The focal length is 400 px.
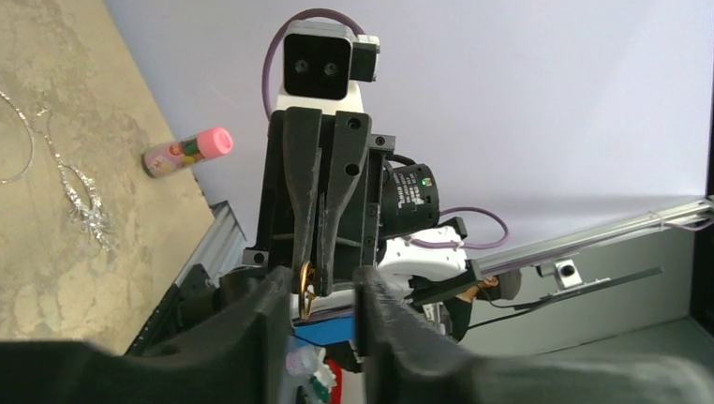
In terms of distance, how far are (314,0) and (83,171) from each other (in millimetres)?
435

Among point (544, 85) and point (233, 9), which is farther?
point (544, 85)

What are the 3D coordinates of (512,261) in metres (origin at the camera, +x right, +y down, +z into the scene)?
(0.326, 0.127, 0.851)

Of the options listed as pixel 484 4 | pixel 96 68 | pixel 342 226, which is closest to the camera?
pixel 342 226

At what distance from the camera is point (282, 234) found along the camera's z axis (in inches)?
8.75

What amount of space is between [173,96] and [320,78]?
576 millimetres

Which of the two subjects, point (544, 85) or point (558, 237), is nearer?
point (544, 85)

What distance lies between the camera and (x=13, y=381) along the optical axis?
30 mm

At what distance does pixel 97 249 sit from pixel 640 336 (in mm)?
4211

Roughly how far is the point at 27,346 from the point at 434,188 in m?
0.309

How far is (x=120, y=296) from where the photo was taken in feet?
1.555

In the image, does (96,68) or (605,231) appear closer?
(96,68)

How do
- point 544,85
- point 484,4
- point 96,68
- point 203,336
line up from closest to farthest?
point 203,336
point 96,68
point 484,4
point 544,85

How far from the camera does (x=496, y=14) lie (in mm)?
668

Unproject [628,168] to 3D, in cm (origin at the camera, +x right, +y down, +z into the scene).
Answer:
(52.6, -6.5, 78.5)

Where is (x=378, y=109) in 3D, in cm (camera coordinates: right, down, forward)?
(3.8, -16.8, 73.3)

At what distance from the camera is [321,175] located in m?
0.212

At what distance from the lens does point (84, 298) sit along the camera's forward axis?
0.423 metres

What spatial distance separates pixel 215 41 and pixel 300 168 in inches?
23.02

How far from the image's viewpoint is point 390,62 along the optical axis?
70.0cm

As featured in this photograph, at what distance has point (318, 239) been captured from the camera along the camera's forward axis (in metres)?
0.172

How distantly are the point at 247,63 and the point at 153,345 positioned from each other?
0.476m

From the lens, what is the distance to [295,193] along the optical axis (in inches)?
7.57
